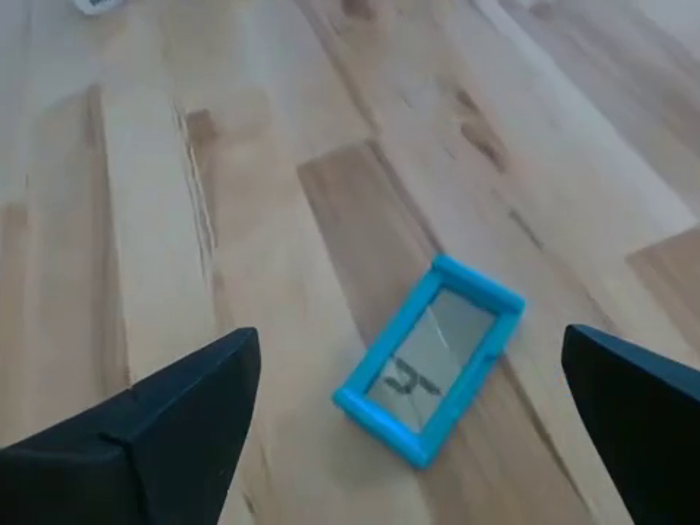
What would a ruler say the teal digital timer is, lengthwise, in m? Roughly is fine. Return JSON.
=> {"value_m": 0.06}
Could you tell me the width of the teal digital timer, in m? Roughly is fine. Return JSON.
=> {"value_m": 0.04}
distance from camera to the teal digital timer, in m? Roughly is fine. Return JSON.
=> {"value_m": 0.16}
